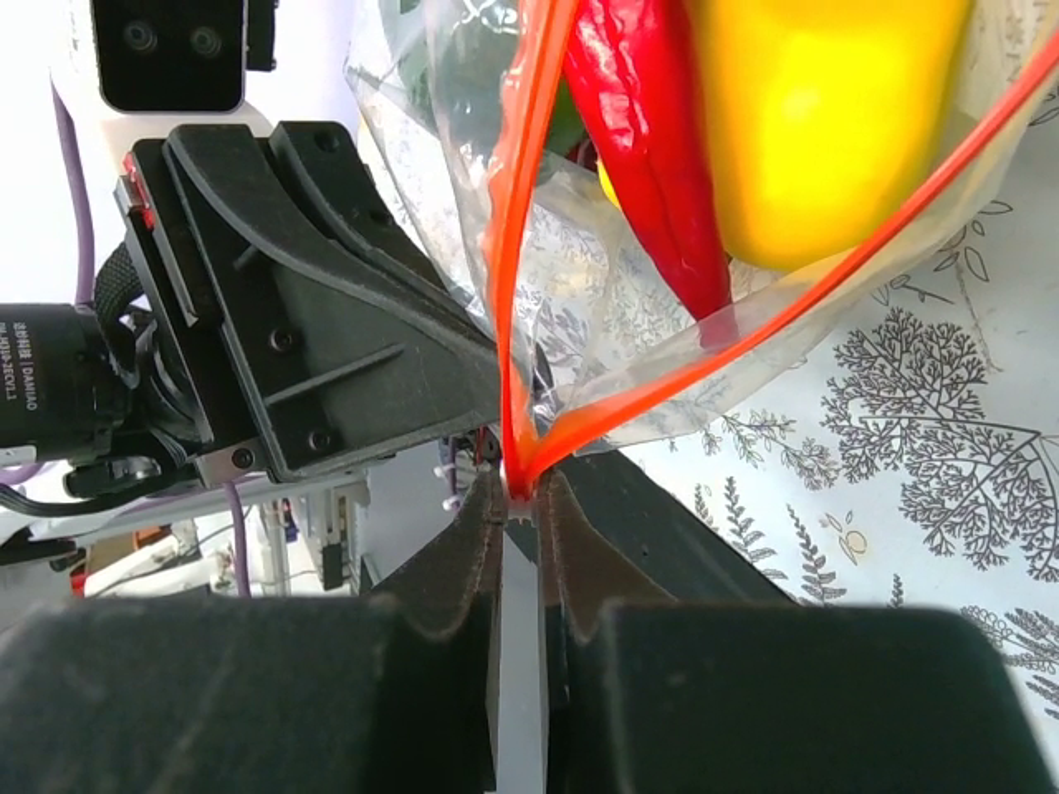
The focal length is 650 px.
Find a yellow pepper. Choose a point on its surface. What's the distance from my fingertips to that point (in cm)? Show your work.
Where the fingertips would meet: pixel (523, 488), depth ≈ 14.9 cm
Yellow pepper: pixel (824, 91), depth ≈ 11.8 cm
Forward = object depth − fingertip depth = 11.8 − 14.9 = -3.1 cm
Right of the fingertips ≈ 5.5 cm
Down from the fingertips ≈ -7.6 cm
Distance = √(forward² + right² + down²) = √((-3.1)² + 5.5² + (-7.6)²) = 9.9 cm
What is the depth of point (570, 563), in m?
0.091
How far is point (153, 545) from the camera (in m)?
1.257
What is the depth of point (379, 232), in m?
0.175
